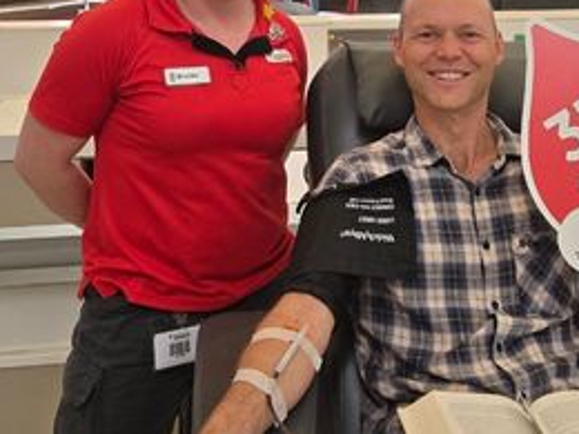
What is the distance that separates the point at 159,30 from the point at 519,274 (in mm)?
689

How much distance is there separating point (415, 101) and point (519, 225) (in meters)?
0.27

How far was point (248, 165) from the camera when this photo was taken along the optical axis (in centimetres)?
169

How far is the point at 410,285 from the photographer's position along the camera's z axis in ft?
5.47

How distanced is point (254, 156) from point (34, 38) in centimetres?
152

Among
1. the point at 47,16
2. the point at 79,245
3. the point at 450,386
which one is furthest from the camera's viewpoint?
the point at 47,16

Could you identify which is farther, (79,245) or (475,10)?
(79,245)

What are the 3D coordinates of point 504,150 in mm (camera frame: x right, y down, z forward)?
(360, -111, 1754)

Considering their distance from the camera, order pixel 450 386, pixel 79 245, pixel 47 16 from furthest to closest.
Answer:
pixel 47 16 > pixel 79 245 > pixel 450 386

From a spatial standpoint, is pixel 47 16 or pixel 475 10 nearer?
pixel 475 10

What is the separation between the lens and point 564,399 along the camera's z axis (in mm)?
1511

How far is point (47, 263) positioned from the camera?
2.60 metres

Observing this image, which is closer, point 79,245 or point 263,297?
point 263,297

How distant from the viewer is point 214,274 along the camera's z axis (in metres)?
1.74

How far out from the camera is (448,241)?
66.2 inches

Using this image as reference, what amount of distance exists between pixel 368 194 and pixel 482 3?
359mm

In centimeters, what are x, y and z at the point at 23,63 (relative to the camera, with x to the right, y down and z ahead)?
(-74, -43, 301)

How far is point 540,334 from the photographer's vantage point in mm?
1687

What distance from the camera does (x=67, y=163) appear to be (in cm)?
175

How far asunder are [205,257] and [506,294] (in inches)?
19.1

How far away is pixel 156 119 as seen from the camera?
161 centimetres

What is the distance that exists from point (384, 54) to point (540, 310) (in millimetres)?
515

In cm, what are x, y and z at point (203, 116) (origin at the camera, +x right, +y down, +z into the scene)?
(-13, -15, 162)
